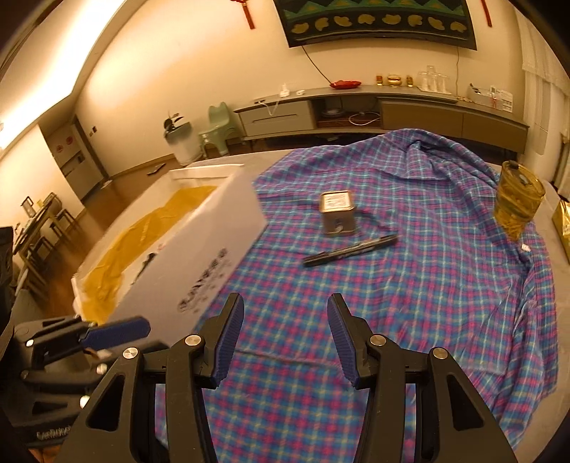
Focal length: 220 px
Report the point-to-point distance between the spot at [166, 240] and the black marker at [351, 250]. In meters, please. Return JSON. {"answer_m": 0.374}
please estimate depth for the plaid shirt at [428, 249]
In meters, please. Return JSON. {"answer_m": 0.253}
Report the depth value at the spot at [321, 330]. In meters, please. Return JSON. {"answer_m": 0.229}
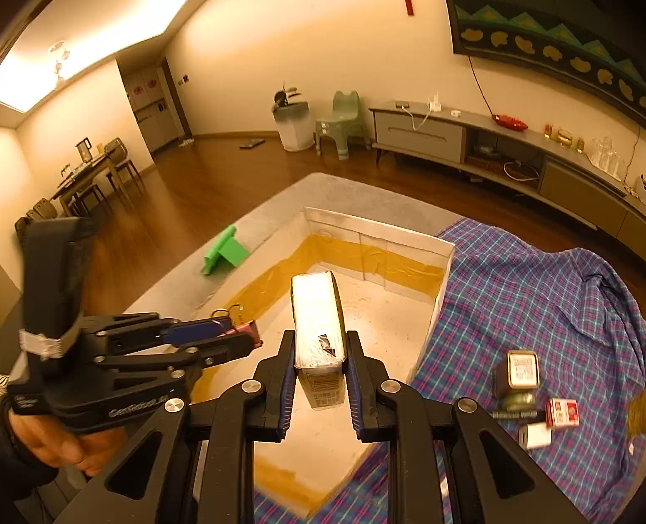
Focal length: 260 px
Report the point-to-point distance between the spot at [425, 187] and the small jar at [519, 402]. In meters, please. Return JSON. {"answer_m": 1.451}
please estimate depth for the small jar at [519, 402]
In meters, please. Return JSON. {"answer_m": 0.187}
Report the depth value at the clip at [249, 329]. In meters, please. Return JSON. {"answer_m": 0.175}
